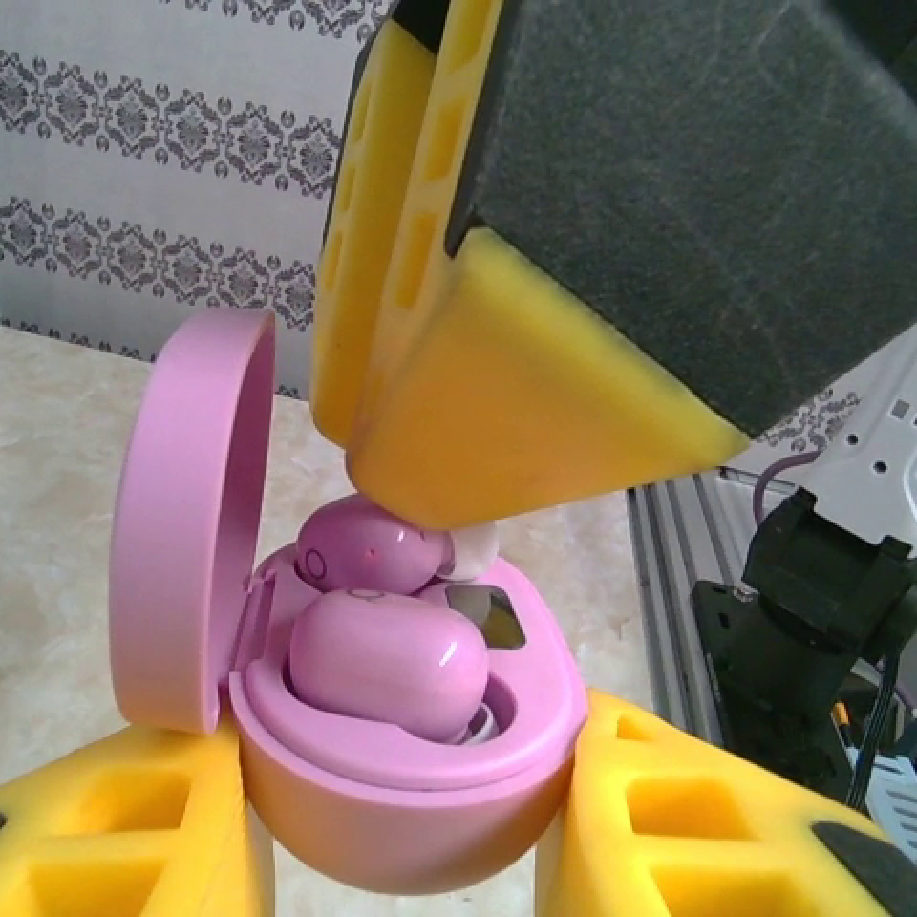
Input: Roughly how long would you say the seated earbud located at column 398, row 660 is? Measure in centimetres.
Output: 2.2 centimetres
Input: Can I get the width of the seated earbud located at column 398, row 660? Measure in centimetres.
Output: 1.4 centimetres
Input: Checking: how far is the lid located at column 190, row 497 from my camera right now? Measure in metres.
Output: 0.068 metres
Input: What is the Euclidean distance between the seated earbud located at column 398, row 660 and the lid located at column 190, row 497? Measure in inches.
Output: 1.1 inches
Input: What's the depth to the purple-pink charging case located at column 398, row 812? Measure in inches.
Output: 2.8 inches
